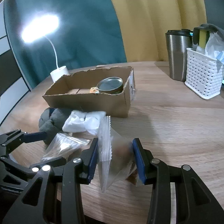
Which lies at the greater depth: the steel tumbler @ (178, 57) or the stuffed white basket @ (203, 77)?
The steel tumbler.
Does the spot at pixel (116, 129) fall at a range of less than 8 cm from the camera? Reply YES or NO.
NO.
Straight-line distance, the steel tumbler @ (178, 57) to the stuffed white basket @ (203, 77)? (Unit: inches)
4.0 in.
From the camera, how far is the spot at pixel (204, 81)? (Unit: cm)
17.7 cm.
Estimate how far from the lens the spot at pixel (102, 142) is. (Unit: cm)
9.6 cm.
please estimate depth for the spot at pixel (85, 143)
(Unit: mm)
193 mm.
